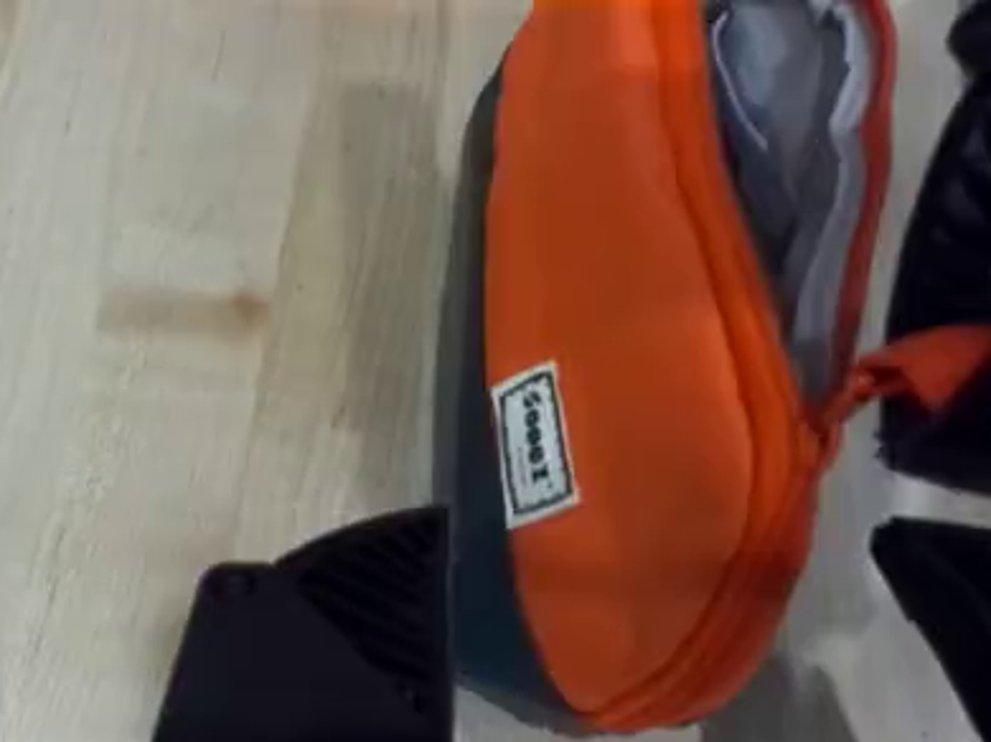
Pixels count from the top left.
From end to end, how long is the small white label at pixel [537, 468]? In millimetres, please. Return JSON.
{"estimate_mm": 36}
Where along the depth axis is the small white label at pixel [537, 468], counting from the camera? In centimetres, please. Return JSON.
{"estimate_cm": 21.8}
